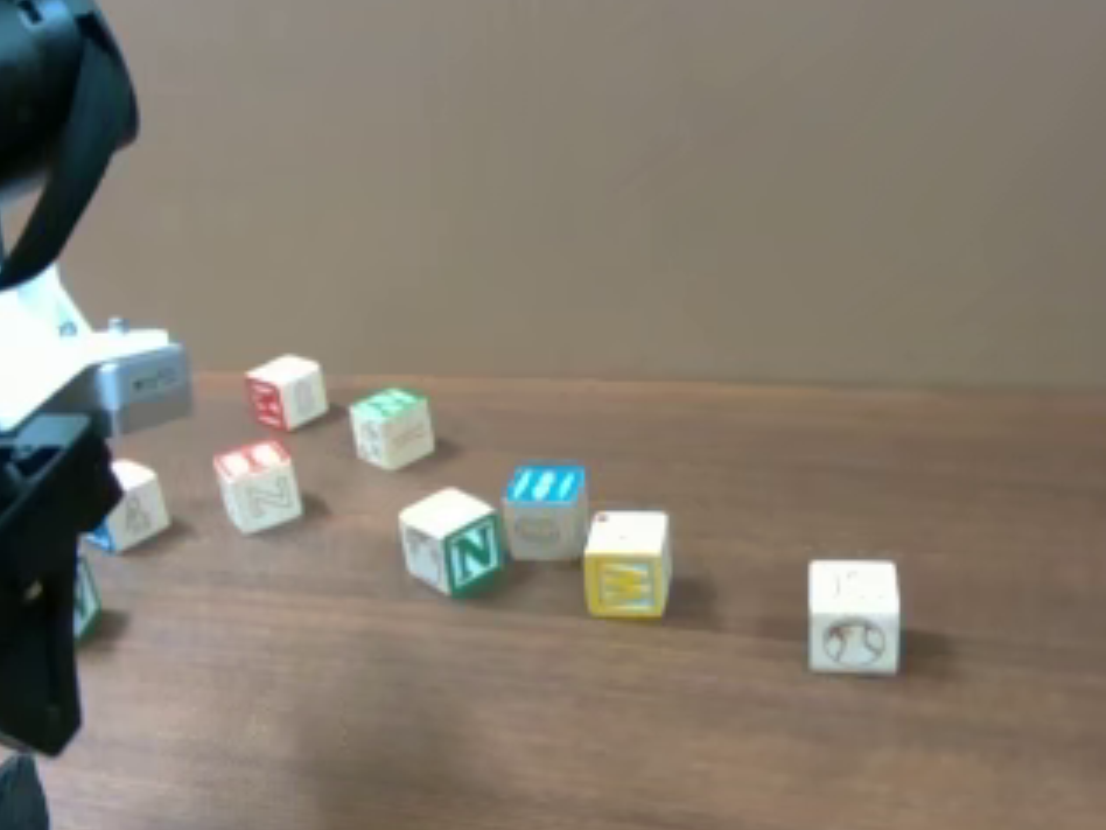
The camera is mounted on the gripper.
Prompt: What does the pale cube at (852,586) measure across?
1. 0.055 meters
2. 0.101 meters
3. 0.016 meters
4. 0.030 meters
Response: 4

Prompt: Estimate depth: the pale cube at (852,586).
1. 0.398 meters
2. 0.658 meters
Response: 1

